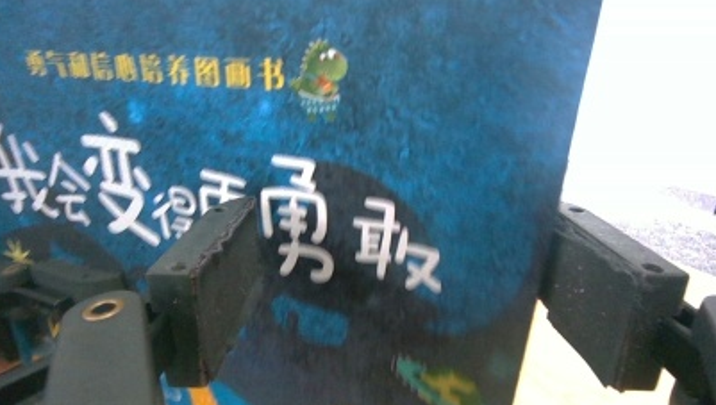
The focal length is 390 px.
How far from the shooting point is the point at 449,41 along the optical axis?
0.079 meters

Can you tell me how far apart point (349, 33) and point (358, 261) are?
56 millimetres

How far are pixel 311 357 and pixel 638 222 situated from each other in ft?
5.569

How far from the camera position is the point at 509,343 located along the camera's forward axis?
110 millimetres

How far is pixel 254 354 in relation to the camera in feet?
0.454

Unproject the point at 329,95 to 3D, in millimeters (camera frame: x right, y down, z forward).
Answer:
(-6, -24, 86)

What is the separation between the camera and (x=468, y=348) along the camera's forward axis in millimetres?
95

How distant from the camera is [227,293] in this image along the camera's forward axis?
0.079 metres

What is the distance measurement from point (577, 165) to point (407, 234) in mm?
1988

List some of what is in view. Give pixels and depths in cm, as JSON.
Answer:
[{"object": "cover", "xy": [382, 118], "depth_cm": 8.4}]

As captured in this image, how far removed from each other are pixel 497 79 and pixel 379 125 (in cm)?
2.6

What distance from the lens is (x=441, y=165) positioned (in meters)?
0.083

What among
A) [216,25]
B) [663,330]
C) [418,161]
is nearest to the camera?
[663,330]

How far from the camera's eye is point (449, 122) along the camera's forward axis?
3.17 inches

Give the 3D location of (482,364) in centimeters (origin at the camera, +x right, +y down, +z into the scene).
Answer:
(3.1, 4.1, 9.7)

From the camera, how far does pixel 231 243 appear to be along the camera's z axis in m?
0.080

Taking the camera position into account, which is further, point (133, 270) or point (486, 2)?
point (133, 270)

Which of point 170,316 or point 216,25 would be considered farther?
point 216,25
